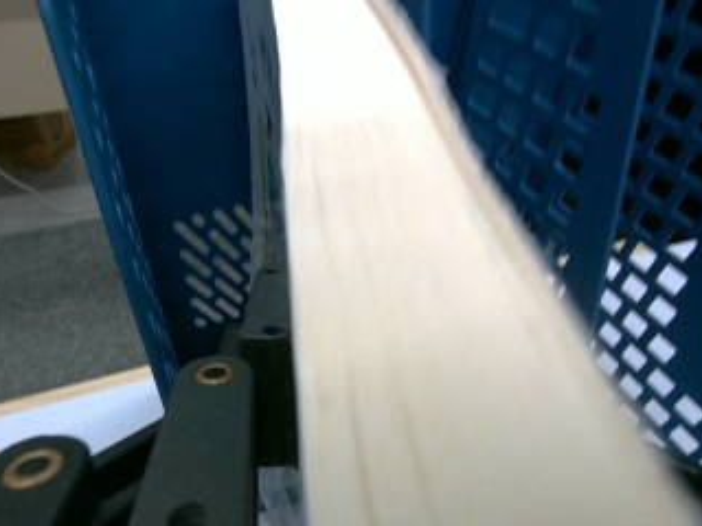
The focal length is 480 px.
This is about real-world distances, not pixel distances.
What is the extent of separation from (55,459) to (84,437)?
0.903 ft

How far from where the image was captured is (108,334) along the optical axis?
3.642 ft

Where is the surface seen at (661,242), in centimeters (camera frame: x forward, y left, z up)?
(25.4, -15.7, 1.1)

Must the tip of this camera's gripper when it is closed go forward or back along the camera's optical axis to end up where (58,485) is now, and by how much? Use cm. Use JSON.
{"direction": "back", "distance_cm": 5.9}

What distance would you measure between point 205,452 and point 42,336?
49.78 inches

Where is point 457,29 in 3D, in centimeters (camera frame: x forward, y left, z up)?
(22.4, -4.9, 10.8)

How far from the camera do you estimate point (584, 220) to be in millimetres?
192

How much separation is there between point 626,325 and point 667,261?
0.164 ft

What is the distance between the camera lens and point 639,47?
0.16m

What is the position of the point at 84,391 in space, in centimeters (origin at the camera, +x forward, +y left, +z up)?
(31.3, 18.5, -8.9)

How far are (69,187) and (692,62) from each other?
1.68 metres

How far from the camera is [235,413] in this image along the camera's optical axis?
67 millimetres

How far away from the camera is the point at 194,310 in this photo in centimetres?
27.3

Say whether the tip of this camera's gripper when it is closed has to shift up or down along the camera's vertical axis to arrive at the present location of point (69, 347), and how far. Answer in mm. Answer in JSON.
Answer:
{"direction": "down", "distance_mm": 193}

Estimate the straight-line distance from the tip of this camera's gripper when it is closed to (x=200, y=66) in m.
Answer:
0.13

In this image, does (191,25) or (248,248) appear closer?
(191,25)

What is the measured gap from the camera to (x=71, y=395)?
30.9 cm

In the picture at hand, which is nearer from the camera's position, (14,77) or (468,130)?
(468,130)

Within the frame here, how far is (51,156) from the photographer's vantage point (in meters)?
1.54

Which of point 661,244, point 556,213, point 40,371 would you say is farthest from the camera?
point 40,371

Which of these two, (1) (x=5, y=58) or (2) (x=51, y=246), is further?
(2) (x=51, y=246)

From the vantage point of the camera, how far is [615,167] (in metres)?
0.17

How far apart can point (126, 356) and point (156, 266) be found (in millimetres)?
962

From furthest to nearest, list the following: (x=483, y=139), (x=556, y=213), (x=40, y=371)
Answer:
(x=40, y=371) → (x=483, y=139) → (x=556, y=213)

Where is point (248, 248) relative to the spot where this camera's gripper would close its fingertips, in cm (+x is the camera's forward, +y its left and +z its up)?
(15.0, 5.7, 1.6)

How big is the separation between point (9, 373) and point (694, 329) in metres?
1.22

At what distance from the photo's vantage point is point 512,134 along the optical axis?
0.709ft
